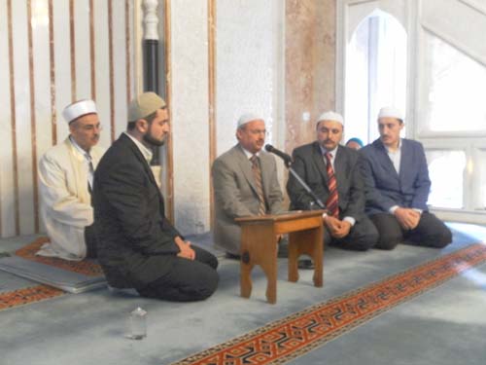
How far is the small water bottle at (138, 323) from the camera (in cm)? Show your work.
Edges: (138, 306), (137, 339)
Physical span ≈ 11.9 cm
Span in pixels = sqrt((138 - 137)^2 + (339 - 306)^2) = 33 px
Focal length ≈ 550 px
Depth = focal length * physical span / span in pixels = 550 * 11.9 / 33 = 198.3 cm
